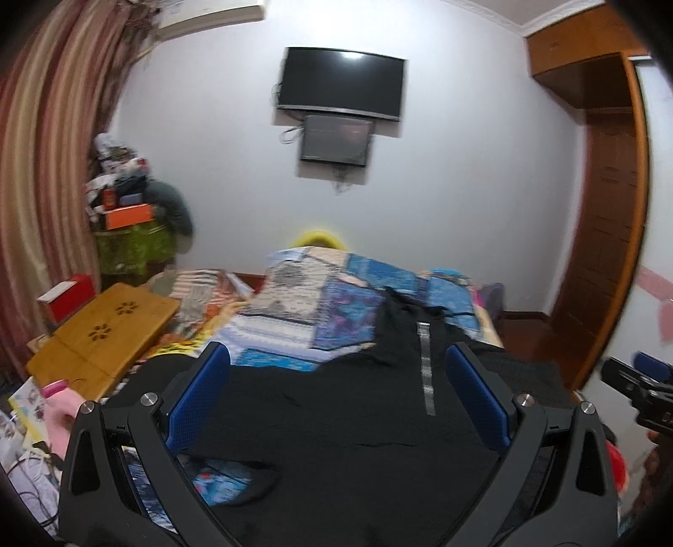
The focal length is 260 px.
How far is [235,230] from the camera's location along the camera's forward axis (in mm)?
1546

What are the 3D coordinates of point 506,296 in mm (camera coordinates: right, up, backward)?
(1389, -206, -1797)

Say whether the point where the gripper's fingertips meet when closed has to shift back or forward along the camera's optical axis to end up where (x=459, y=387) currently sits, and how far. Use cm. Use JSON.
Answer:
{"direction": "back", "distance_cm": 3.6}

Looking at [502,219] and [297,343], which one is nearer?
[297,343]

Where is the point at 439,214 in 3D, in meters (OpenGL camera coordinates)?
(0.659, 0.370, -1.556)

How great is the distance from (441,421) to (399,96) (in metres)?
1.566

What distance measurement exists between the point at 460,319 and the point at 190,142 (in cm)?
175.6

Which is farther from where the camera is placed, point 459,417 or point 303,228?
point 303,228

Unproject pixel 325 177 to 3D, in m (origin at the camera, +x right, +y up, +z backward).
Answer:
(-0.070, 0.558, -1.464)

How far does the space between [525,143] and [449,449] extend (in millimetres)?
2046

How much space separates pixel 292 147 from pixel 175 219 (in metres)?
0.843

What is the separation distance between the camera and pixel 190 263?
160.3 centimetres

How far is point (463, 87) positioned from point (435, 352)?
171.5cm

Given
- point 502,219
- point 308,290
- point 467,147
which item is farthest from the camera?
point 502,219

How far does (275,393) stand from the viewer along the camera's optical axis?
1.319ft

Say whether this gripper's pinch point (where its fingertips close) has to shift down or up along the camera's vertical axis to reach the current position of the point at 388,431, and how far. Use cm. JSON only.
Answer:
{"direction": "down", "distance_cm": 19.4}

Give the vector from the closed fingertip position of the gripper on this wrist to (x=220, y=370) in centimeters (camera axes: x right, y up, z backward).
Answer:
(-5.3, -1.0, 2.8)

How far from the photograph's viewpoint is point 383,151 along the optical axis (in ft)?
4.637

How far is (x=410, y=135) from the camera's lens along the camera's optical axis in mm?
1377

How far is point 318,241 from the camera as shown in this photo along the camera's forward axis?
1.569 meters

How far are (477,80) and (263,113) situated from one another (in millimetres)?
1458

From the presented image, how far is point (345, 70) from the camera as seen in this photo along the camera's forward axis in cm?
117.1

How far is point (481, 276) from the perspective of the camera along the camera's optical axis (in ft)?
5.647

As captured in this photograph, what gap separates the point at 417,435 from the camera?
0.987ft

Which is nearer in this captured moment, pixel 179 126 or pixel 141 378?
pixel 141 378

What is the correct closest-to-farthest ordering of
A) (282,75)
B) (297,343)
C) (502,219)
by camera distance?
(297,343), (282,75), (502,219)

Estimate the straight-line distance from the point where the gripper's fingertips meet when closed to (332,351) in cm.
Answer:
46.1
